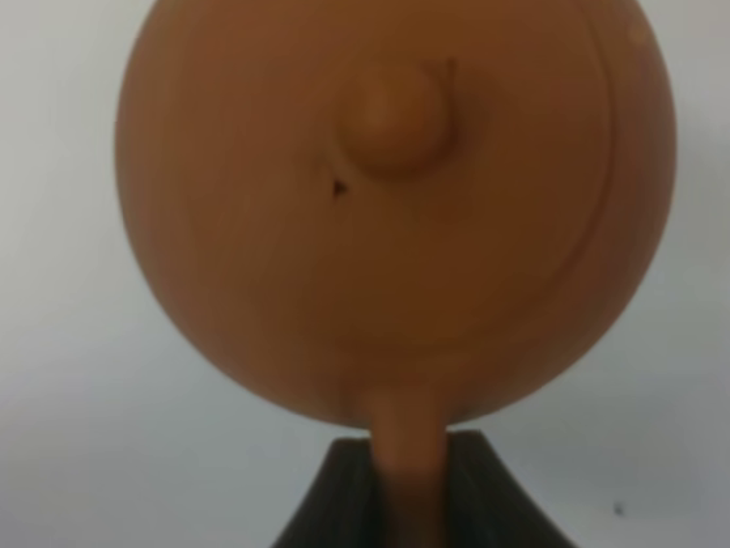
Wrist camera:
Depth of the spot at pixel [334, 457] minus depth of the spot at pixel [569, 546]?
0.9 in
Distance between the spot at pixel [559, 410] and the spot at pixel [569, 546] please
7.5 in
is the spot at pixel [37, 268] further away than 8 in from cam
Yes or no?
Yes
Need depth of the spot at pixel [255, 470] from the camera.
10.7 in
